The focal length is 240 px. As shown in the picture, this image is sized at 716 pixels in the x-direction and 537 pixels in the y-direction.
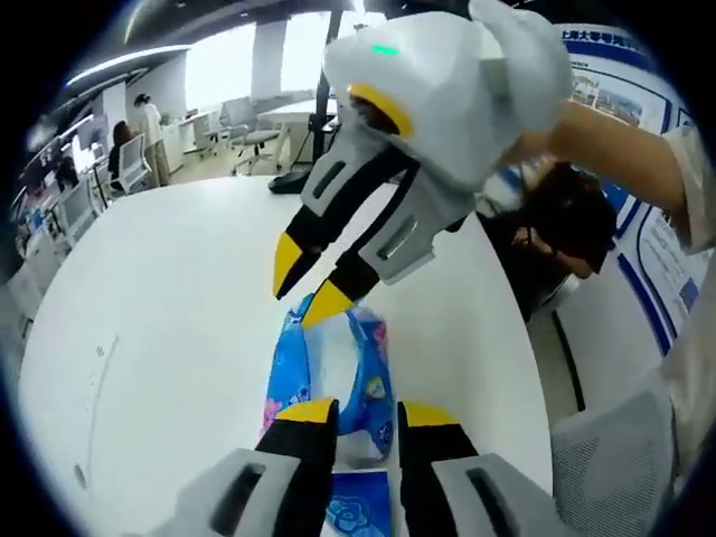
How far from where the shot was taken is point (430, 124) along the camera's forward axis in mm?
61

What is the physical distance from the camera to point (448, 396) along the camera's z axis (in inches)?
8.28

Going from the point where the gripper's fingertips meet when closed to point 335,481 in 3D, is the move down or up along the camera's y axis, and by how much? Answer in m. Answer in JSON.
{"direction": "down", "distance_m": 0.076}

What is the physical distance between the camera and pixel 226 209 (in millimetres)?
369

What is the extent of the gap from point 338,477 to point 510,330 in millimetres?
268

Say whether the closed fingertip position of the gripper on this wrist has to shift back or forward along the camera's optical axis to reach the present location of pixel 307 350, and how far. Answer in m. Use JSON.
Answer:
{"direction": "forward", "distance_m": 0.044}

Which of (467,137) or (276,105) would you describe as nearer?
(467,137)

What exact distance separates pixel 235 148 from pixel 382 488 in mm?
3860

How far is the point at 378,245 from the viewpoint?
12.4 centimetres

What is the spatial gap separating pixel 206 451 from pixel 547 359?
5.291 ft

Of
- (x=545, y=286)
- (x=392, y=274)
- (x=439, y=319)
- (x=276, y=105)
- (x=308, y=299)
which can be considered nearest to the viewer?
(x=392, y=274)

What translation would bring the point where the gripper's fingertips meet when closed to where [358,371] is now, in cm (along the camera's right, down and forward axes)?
(-0.5, 0.5, 3.3)

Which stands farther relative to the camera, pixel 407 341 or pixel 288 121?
pixel 288 121

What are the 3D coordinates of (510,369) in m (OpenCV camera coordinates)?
(0.169, 0.093, 0.234)

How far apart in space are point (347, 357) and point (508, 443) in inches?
7.70

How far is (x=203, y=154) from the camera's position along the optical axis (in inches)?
101.28

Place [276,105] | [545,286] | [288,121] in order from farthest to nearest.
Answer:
[276,105] > [288,121] > [545,286]

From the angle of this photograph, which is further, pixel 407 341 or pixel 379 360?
pixel 407 341

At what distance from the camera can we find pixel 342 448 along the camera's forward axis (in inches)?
5.92

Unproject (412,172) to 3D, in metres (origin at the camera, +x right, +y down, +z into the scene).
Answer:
(0.022, -0.062, 0.110)

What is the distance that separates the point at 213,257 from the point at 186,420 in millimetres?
227

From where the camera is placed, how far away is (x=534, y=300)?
758 mm

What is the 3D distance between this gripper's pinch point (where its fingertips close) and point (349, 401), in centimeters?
3.5

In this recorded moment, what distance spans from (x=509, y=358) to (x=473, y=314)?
7.4 centimetres

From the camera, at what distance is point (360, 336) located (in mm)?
175

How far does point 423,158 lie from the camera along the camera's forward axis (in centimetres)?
8.3

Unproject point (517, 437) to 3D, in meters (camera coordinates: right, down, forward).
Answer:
(0.159, 0.157, 0.180)
